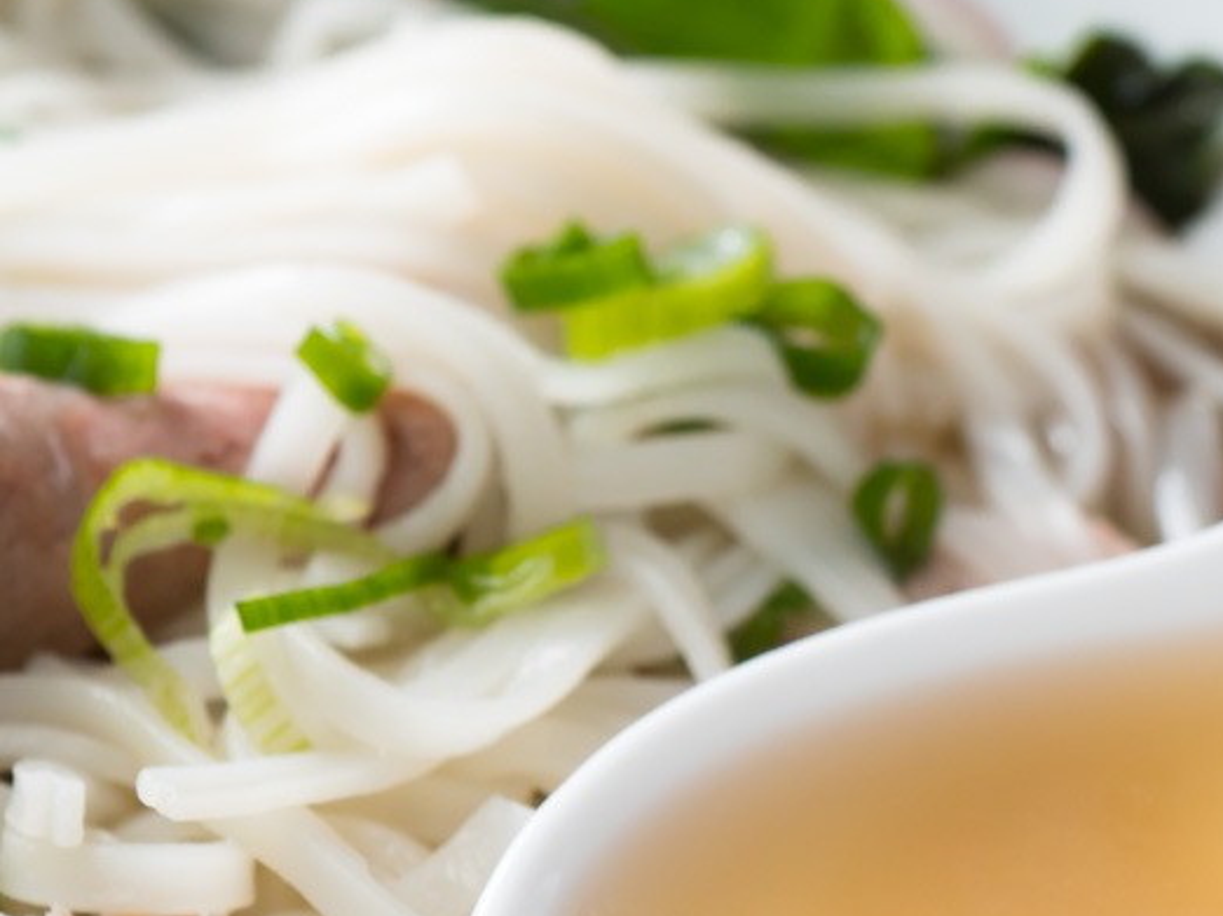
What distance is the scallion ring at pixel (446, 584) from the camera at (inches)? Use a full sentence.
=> Along the camera's viewing axis, the scallion ring at pixel (446, 584) is 10.3 inches out.
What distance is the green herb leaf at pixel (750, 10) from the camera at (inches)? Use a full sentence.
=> Along the camera's viewing axis, the green herb leaf at pixel (750, 10) is 12.6 inches out.
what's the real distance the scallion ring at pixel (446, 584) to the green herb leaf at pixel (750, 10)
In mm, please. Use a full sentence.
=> The green herb leaf at pixel (750, 10) lies at a distance from the scallion ring at pixel (446, 584) of about 78 millimeters.
